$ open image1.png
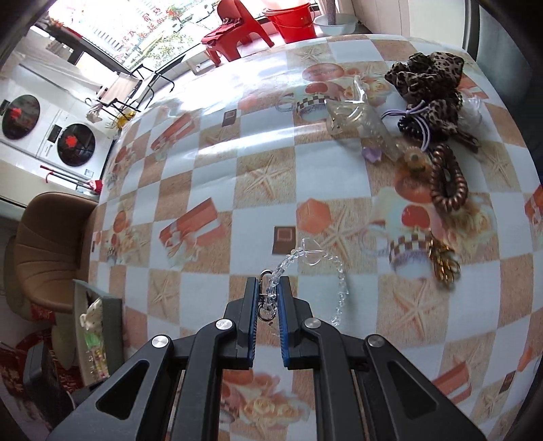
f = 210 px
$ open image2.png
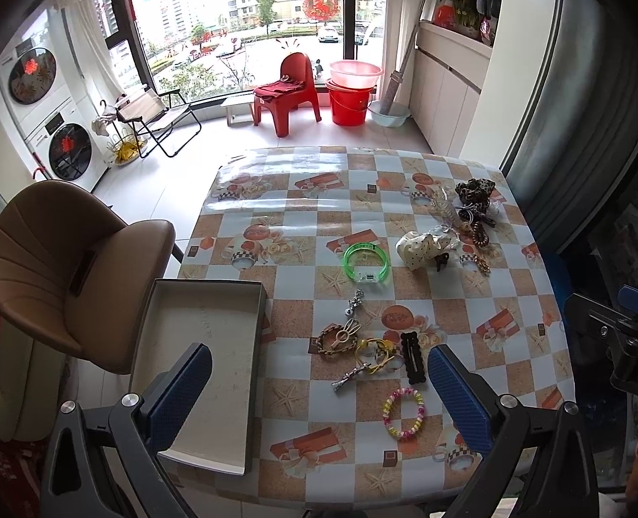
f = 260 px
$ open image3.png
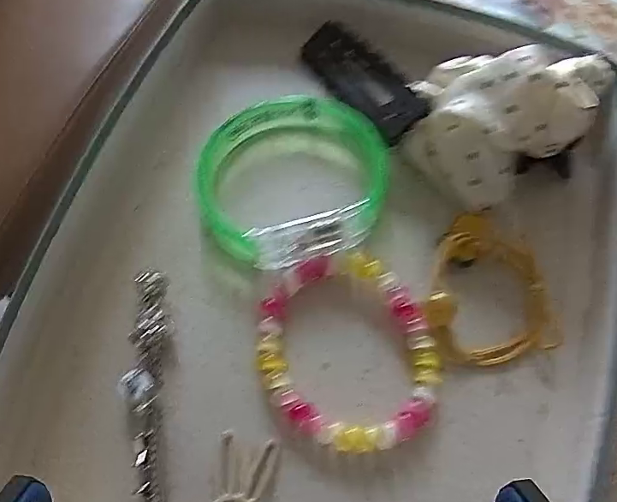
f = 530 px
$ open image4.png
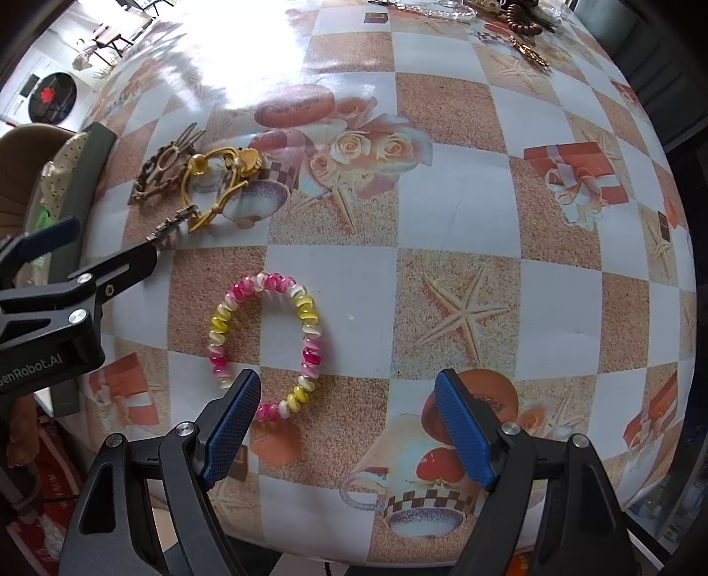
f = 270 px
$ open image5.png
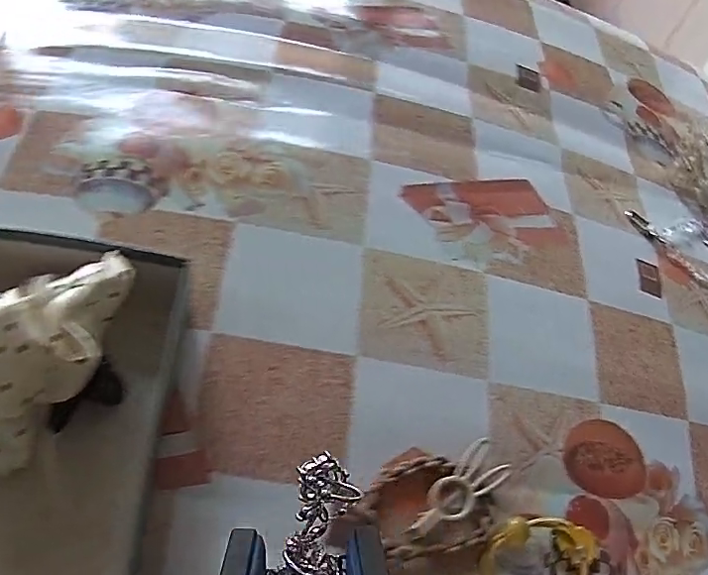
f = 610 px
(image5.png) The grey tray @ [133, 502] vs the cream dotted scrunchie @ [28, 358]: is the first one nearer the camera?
no
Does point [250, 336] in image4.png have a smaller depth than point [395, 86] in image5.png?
yes
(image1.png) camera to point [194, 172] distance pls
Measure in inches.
9.8
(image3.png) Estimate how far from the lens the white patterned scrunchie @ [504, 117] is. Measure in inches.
7.3
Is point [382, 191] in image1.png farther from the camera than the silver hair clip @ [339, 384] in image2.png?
no
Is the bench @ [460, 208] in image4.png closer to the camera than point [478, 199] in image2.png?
yes
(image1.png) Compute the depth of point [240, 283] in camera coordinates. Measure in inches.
7.5
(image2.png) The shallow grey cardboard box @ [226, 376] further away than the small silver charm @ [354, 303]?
no
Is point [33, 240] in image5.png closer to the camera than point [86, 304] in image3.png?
no
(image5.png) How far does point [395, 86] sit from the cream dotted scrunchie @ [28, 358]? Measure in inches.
11.8
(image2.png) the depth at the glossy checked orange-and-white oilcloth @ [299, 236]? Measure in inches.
19.3
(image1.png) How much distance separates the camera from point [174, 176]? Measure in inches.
10.4
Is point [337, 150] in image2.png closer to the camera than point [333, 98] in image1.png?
no
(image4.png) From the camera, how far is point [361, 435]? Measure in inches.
5.0
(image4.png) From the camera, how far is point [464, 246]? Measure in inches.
4.9
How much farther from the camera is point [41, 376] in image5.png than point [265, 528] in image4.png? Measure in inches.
2.7
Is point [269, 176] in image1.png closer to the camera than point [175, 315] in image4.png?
no
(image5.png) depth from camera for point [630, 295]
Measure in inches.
13.9
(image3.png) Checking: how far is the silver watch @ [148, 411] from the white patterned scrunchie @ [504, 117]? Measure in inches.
6.7
